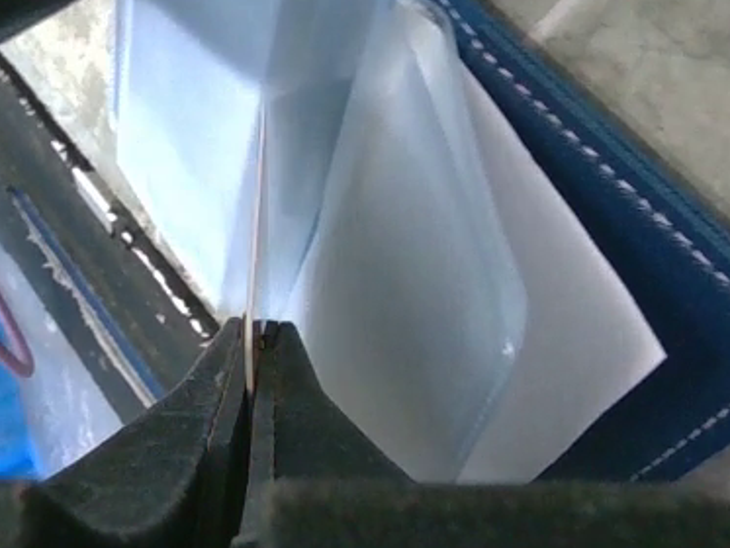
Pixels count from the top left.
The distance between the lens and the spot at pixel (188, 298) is 0.251 m.
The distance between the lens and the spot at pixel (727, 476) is 0.119 m.
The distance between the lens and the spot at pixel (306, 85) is 0.136 m.
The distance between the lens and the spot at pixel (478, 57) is 0.116 m.
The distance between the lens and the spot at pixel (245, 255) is 0.166 m.
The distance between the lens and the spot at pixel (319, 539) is 0.032 m.
